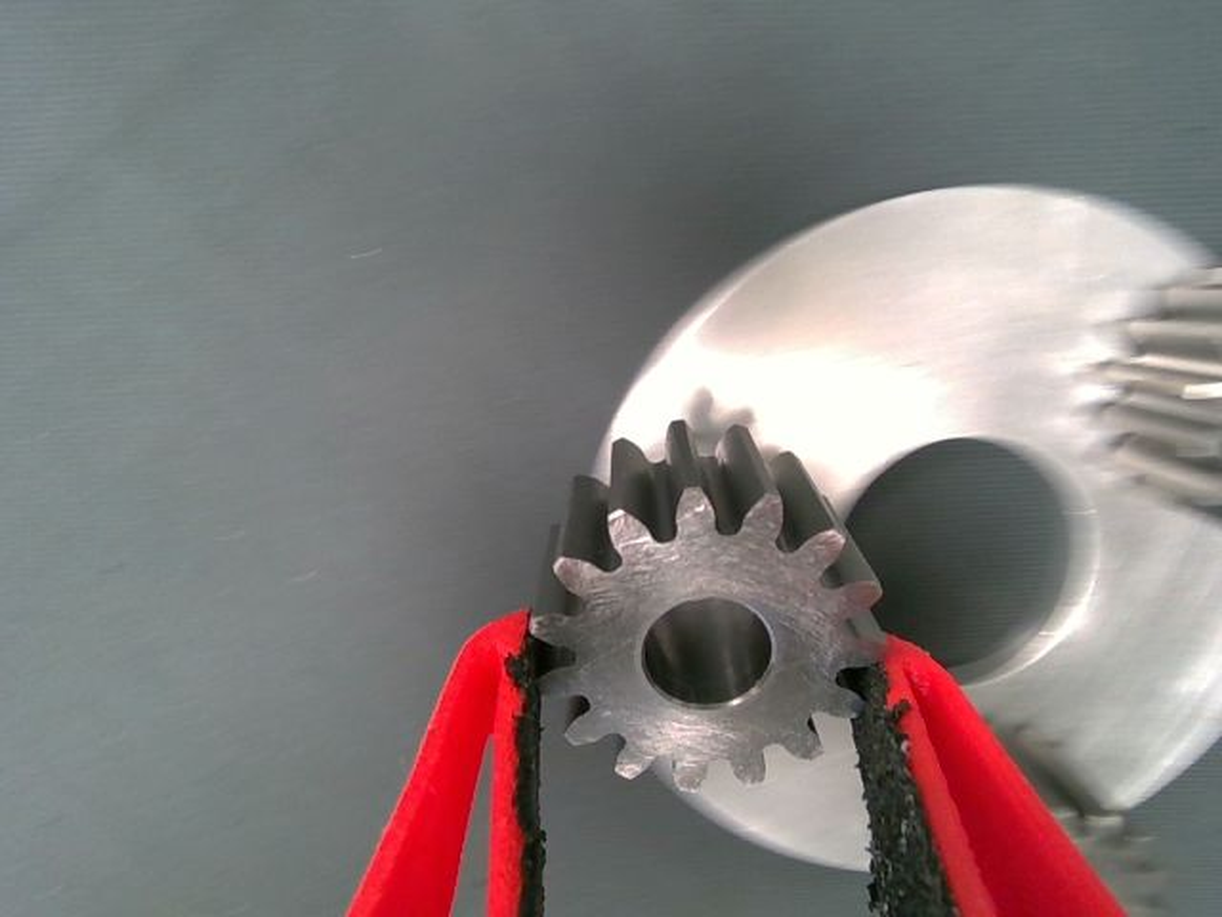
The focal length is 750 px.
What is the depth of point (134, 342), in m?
0.130
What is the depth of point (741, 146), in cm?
12.1
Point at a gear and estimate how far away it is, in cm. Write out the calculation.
Position in the image: (718, 583)
Edges: (555, 562), (872, 659)
Span in the image = √((872 − 555)² + (659 − 562)²) = 332 px
Actual span ≈ 3.9 cm
Depth = focal length × actual span / span in the image = 750 × 3.9 / 332 = 8.8 cm
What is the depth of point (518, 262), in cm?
12.6
